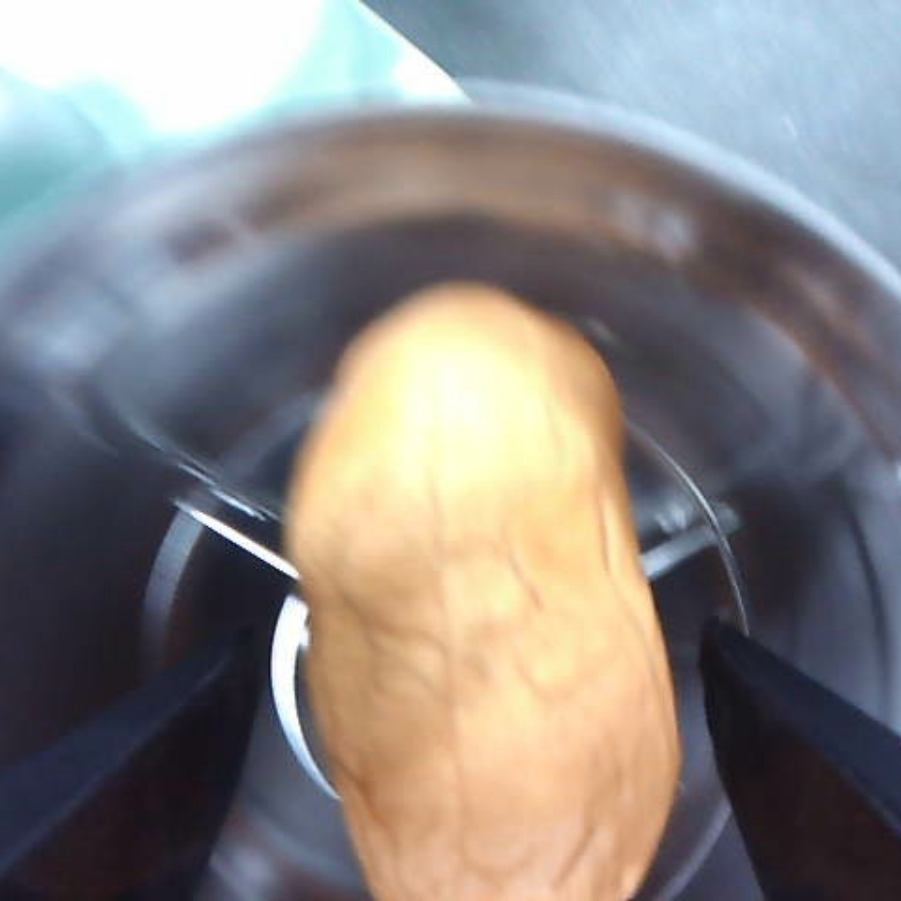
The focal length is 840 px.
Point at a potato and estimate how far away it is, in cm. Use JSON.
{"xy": [475, 564], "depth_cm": 9.4}
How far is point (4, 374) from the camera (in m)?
0.12
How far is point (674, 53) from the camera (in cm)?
24.8
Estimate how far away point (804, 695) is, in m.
0.10
